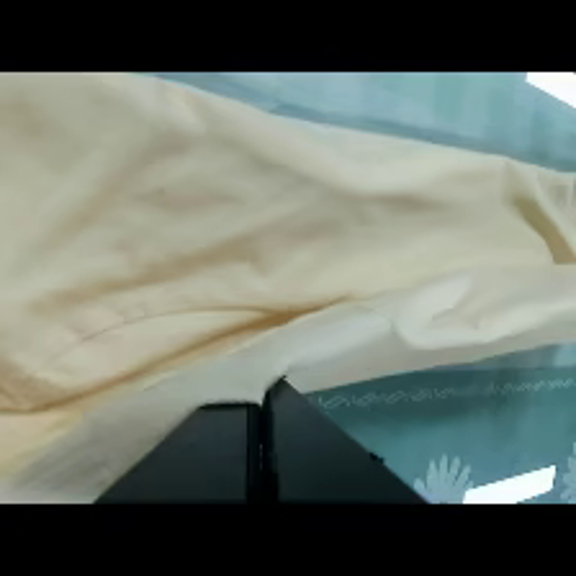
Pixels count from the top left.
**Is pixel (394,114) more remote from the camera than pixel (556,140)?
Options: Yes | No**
No

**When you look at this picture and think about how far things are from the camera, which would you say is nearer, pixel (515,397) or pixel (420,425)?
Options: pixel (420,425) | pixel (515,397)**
pixel (420,425)

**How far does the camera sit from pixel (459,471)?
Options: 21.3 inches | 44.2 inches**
21.3 inches

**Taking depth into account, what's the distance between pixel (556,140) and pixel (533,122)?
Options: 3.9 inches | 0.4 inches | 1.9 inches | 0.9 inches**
1.9 inches

